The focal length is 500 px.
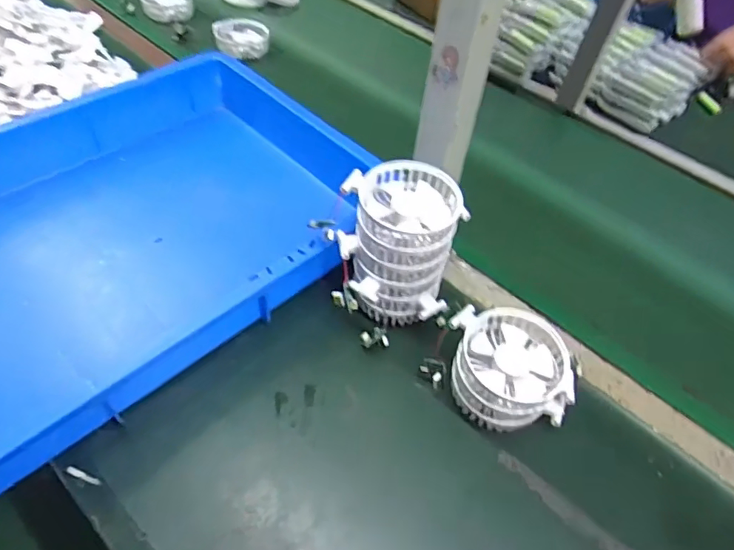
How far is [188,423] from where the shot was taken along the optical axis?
45.0 cm

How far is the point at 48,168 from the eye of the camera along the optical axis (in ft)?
1.992

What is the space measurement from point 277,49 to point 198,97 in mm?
211

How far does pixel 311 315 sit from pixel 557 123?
0.565m

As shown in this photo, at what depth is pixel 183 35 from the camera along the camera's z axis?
2.803ft

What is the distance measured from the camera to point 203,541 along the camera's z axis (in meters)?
0.399

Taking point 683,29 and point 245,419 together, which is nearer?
point 245,419

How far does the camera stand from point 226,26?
0.844m

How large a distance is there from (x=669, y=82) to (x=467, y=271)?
50.3 centimetres

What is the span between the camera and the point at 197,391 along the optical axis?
0.468 m

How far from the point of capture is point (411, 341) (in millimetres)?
513

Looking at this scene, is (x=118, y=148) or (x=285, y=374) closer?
(x=285, y=374)

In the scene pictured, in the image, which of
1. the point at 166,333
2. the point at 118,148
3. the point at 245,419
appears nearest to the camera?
the point at 245,419

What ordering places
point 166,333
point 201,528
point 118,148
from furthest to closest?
point 118,148, point 166,333, point 201,528

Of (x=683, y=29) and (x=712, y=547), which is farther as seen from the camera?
(x=683, y=29)

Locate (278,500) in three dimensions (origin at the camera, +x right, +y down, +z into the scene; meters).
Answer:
(-0.074, 0.187, 0.420)

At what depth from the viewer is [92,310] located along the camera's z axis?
0.513 m

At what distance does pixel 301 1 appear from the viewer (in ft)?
3.201

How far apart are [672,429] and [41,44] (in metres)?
0.966

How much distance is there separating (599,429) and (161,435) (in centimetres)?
39.1

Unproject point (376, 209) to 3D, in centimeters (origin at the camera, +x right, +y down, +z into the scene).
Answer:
(0.8, -5.8, 44.8)

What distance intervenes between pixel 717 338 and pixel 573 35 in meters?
0.539

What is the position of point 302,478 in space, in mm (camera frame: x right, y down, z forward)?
(-54, 174, 430)
